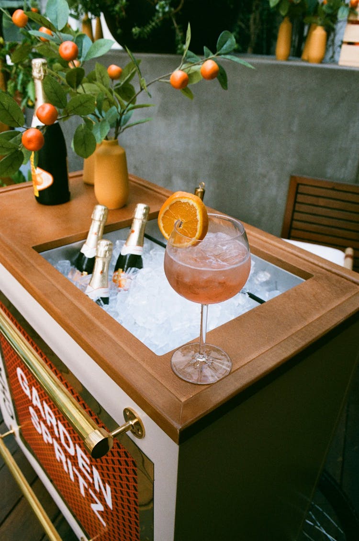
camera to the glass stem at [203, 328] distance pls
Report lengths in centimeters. ~72.4 centimeters
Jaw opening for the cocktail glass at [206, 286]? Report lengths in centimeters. ~8.4 centimeters
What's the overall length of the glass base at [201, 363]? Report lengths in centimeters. ~7.5 centimeters
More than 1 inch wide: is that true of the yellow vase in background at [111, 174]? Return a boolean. true
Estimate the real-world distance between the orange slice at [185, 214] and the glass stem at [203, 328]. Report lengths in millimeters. ~153 millimeters
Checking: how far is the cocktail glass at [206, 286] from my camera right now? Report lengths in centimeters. ~67.2 centimeters
